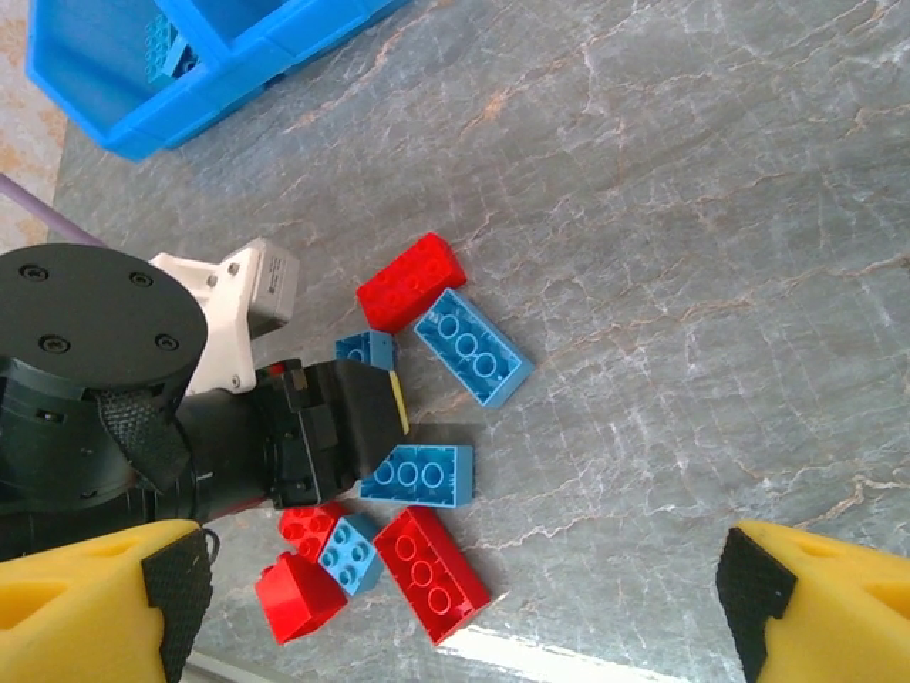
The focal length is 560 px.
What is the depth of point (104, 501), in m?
0.19
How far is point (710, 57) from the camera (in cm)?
28.7
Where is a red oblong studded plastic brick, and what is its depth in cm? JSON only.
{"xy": [304, 527], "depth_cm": 34.1}
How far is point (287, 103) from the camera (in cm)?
44.3
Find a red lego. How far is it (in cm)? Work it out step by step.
Pixel: (444, 591)
Edges: (394, 519), (464, 623)
Size in pixels = sqrt((464 - 394)^2 + (623 - 519)^2) = 125 px
Real size: about 6.4 cm
Distance from the camera = focal length * real size / size in pixels = 560 * 6.4 / 125 = 28.7 cm
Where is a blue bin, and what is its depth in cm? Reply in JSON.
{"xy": [87, 43], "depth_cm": 46.6}
